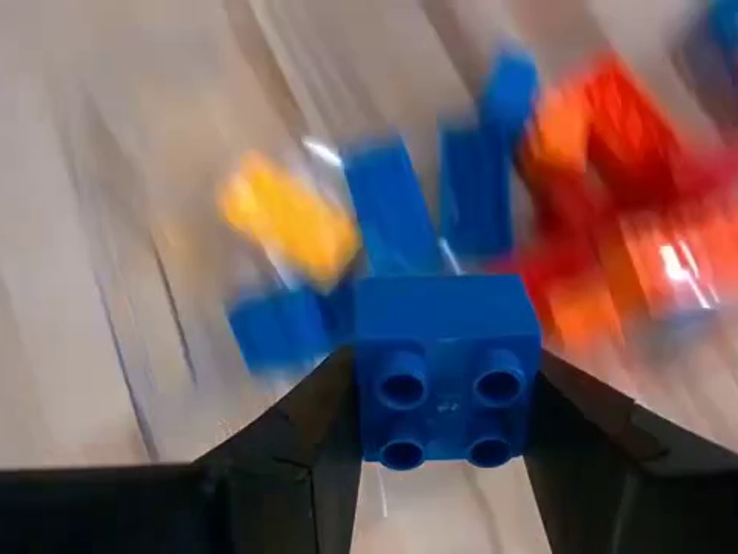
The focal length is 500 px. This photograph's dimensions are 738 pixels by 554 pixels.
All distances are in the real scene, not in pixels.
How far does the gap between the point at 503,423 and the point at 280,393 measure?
0.562ft

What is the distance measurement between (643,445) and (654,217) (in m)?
0.167

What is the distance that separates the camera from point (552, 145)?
223 millimetres

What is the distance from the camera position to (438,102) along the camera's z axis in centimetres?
27.0

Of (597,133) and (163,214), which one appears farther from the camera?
(163,214)

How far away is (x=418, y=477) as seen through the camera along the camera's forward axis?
23.4 cm

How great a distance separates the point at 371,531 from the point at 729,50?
298 mm

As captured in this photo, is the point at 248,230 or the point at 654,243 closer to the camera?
the point at 654,243

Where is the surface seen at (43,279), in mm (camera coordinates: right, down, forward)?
(-164, 1, 260)

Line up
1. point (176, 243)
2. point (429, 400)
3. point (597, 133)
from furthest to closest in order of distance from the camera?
1. point (176, 243)
2. point (597, 133)
3. point (429, 400)

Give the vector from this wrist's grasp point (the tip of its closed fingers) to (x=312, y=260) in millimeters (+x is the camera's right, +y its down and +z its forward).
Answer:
(-42, -26, 125)

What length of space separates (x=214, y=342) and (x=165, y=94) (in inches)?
5.46

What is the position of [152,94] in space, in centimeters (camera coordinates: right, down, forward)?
(-11.7, -9.9, 27.8)

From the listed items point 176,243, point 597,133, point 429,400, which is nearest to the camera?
point 429,400

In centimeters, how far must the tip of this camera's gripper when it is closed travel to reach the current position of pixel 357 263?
13.2

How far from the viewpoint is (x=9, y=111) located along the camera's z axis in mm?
279

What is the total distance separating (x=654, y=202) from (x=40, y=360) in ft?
0.963

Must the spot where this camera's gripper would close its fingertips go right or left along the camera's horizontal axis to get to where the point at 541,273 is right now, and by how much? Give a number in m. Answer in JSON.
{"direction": "right", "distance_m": 0.059}

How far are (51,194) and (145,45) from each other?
97mm

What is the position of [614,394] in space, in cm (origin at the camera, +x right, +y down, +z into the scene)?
(3.9, 1.9, 7.7)

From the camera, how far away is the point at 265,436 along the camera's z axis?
0.218ft

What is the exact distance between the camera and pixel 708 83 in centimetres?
26.6

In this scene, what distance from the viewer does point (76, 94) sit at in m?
0.280

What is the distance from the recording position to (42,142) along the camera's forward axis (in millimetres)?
275

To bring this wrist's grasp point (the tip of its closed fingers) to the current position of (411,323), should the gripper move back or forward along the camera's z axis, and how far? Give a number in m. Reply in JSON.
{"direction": "back", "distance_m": 0.024}

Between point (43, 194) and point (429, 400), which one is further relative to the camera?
point (43, 194)

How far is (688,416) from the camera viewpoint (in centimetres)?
23.4
